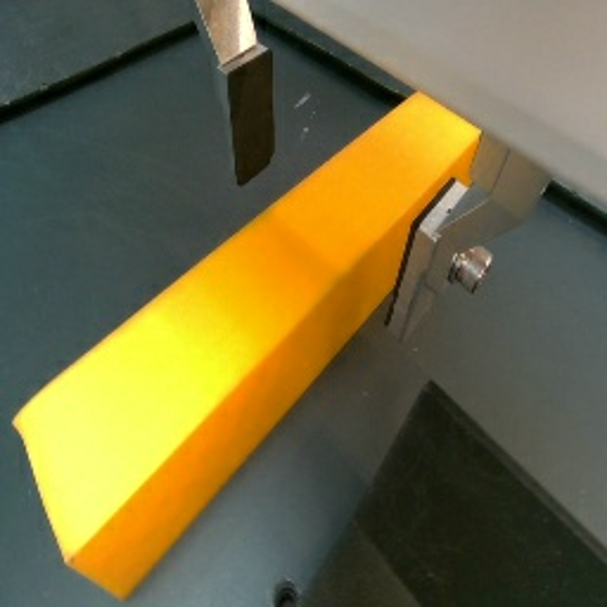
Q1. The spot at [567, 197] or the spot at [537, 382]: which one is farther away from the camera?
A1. The spot at [567, 197]

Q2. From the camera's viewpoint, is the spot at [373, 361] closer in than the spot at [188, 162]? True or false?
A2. True

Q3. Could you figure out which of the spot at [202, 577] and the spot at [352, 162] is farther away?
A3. The spot at [352, 162]

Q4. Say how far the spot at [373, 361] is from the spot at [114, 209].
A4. Roughly 5.7 inches

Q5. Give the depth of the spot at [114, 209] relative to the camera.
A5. Roughly 7.7 inches

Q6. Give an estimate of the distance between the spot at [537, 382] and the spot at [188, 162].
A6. Roughly 7.6 inches

